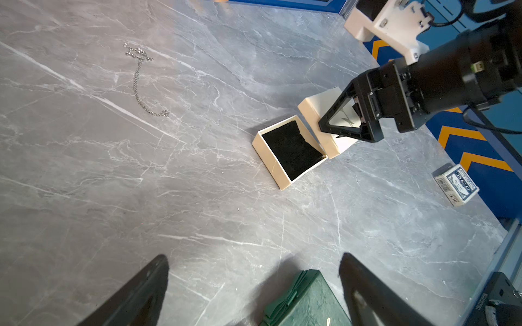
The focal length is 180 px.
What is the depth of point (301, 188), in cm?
29.1
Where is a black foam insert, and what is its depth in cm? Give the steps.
Position in the image: (298, 156)
Opposite edges: (280, 126), (307, 169)
Size in pixels = √((307 − 280)² + (169 − 126)²) = 51 px
Real size ≈ 7.5 cm
Distance from the camera = focal length × real size ÷ size in pixels = 180 × 7.5 ÷ 51 = 26.5 cm
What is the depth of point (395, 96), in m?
0.175
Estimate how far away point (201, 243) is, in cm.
21.6
